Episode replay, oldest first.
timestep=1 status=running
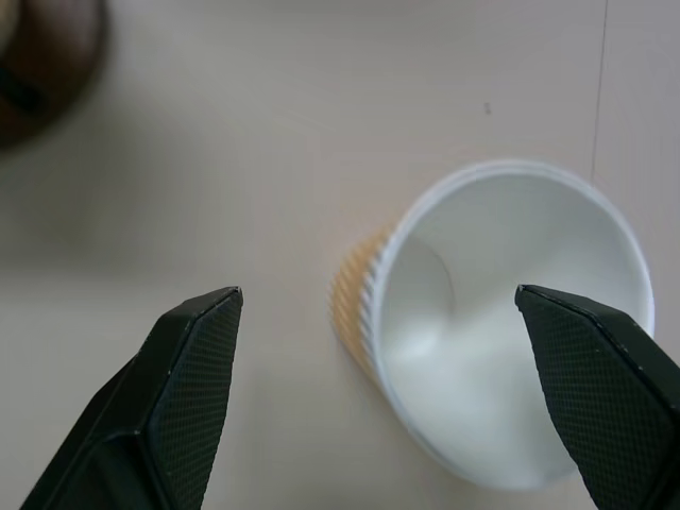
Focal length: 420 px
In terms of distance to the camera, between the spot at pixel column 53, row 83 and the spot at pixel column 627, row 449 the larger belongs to the spot at pixel column 53, row 83.
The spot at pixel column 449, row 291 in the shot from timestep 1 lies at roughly 0.18 m from the camera.
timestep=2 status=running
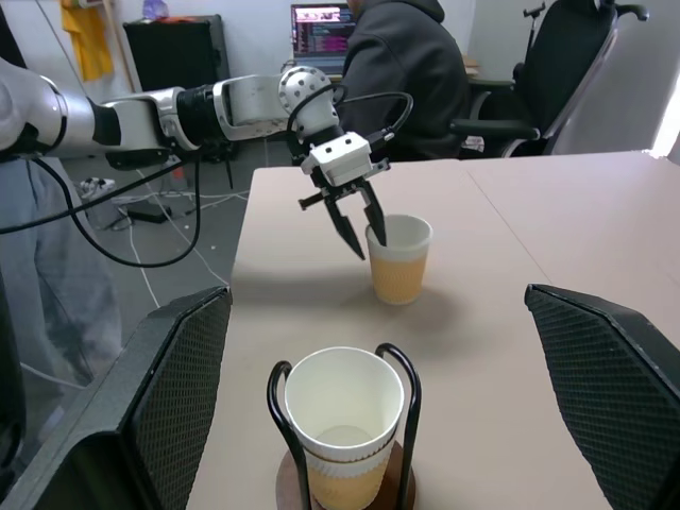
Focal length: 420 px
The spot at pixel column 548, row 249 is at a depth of 0.54 m.
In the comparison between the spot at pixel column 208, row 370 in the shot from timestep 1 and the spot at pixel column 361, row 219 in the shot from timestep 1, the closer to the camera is the spot at pixel column 208, row 370 in the shot from timestep 1.
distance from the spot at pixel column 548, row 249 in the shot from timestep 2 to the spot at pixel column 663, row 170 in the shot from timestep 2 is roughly 0.44 m
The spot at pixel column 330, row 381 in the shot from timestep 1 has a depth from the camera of 0.17 m.
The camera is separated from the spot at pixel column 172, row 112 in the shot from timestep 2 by 0.44 m.
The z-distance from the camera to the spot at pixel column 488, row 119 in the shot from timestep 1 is 0.20 m.
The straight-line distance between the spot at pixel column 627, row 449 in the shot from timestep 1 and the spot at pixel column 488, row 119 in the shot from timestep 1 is 0.16 m.
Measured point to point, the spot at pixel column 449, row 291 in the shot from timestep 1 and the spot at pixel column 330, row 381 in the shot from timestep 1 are 0.06 m apart.
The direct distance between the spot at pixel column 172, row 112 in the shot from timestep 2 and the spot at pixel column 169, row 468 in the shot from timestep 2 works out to 0.44 m.
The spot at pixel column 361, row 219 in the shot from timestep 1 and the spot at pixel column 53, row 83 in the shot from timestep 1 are 0.12 m apart.
